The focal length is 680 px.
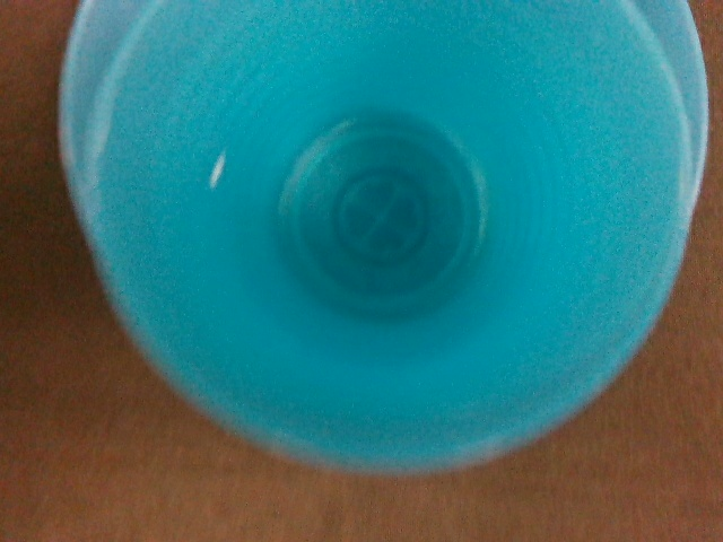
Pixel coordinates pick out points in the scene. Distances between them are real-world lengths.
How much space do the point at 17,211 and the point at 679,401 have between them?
17.8 centimetres

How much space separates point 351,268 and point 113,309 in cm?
6.3

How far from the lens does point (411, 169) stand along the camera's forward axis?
17.8 centimetres

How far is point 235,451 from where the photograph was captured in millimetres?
180

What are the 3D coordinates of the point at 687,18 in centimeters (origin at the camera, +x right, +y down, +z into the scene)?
(8.2, -6.4, 17.6)

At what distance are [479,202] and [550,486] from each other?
0.08 meters

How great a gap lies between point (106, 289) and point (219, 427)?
0.153 ft

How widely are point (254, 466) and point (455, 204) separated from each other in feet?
0.28

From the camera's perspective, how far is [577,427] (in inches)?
7.02

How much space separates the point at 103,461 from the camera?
0.18 m

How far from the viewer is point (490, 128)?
0.579 ft

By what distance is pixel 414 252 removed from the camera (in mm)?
178

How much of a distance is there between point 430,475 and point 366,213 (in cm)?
7.0

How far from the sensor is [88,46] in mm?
180

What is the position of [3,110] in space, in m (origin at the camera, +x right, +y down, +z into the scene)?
(-0.093, -0.042, 0.180)

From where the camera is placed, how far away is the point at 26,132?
0.18 metres

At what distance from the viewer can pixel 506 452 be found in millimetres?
179

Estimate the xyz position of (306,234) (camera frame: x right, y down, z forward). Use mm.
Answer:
(-15, -10, 178)
